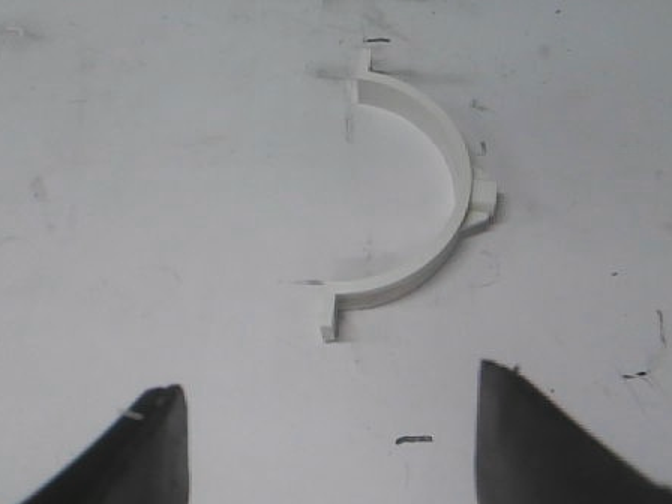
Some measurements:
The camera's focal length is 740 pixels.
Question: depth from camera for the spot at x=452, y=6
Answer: About 0.413 m

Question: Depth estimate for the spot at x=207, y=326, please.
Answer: About 0.337 m

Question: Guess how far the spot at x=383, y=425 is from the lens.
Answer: About 0.315 m

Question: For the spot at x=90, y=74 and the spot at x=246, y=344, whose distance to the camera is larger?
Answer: The spot at x=90, y=74

